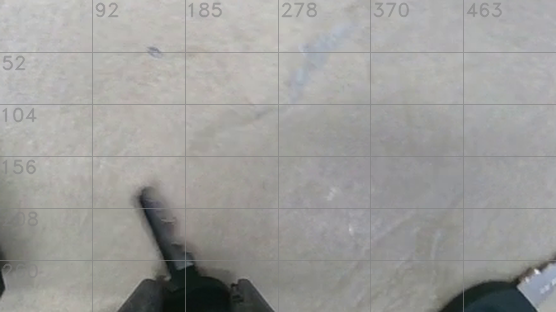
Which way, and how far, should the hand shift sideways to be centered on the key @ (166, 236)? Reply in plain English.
For the key @ (166, 236): 0.8 cm to the left.

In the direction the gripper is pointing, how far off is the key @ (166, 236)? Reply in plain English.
The key @ (166, 236) is 0.9 cm ahead.

